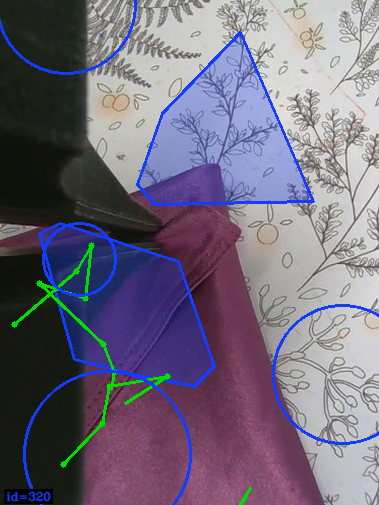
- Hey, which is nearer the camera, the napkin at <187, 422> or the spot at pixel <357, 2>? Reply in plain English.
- Between the spot at pixel <357, 2> and the napkin at <187, 422>, the nearer to the camera turns out to be the napkin at <187, 422>.
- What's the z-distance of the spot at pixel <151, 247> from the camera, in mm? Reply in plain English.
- The spot at pixel <151, 247> has a depth from the camera of 129 millimeters.
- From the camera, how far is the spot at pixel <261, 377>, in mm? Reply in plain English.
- The camera sees the spot at pixel <261, 377> at a depth of 147 millimeters.
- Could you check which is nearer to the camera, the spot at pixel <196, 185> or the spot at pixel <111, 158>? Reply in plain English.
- Of the spot at pixel <196, 185> and the spot at pixel <111, 158>, the camera is closer to the spot at pixel <196, 185>.
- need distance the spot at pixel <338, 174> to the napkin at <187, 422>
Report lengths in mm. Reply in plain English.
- distance from the spot at pixel <338, 174> to the napkin at <187, 422> is roughly 120 millimeters
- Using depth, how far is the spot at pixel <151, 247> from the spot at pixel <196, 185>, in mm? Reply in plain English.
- The straight-line distance between the spot at pixel <151, 247> and the spot at pixel <196, 185> is 39 millimeters.
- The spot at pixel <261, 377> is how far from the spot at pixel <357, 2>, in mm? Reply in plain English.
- The spot at pixel <357, 2> and the spot at pixel <261, 377> are 175 millimeters apart.
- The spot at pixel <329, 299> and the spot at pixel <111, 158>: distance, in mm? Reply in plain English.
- The estimated distance from the spot at pixel <111, 158> to the spot at pixel <329, 299> is 115 millimeters.
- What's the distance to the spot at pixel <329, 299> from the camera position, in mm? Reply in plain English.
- In this image, the depth of the spot at pixel <329, 299> is roughly 162 millimeters.
